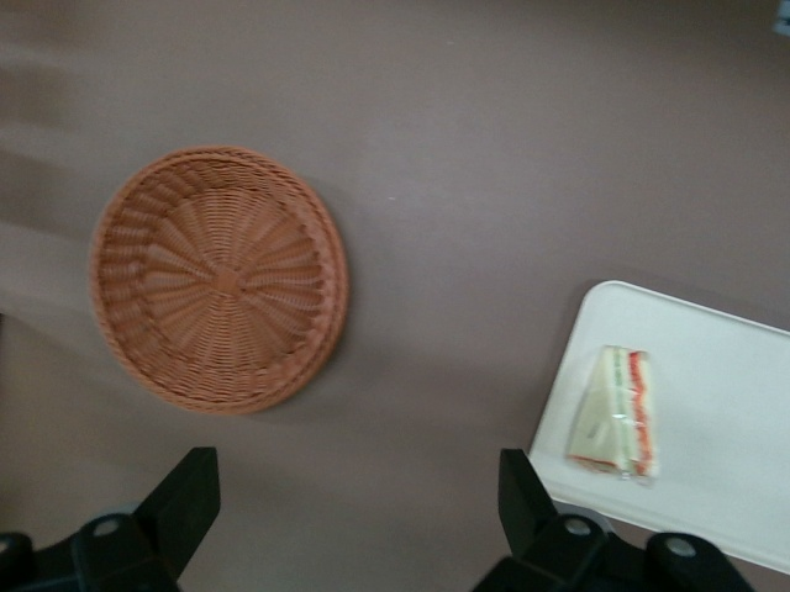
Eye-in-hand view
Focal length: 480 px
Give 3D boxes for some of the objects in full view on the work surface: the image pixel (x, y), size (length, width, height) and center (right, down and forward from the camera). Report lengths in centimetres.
1. round wicker basket: [219, 278], [28.1, 28.1, 5.7], [-19.1, -1.5, 54.5] cm

